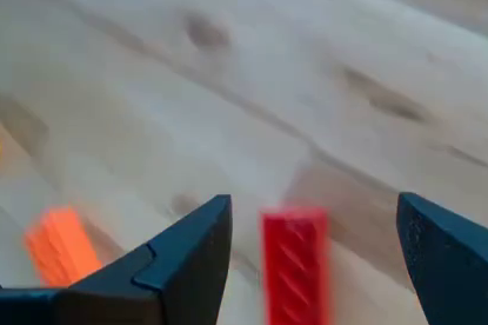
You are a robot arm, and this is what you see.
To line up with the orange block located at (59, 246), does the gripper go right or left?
left
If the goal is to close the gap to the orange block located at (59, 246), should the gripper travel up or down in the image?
down
